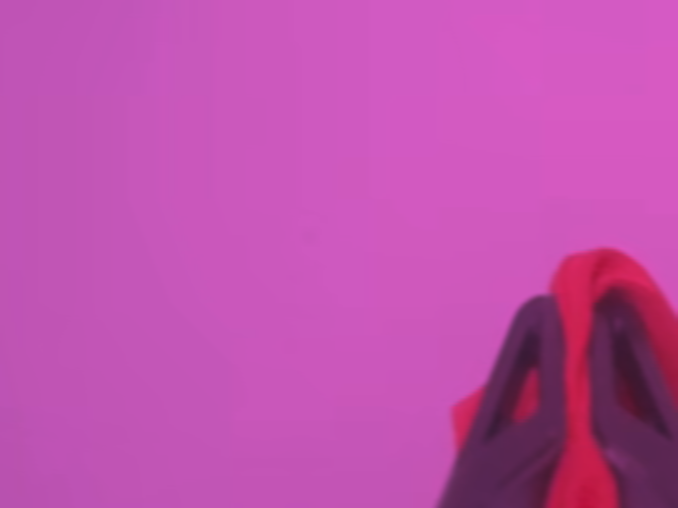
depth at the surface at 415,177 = 44 centimetres
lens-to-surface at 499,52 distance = 40 centimetres
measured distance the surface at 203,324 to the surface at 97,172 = 11 centimetres
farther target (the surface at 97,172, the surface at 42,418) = The surface at 42,418
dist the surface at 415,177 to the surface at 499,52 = 8 centimetres
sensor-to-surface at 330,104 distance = 44 centimetres
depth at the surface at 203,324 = 52 centimetres
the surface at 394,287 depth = 46 centimetres
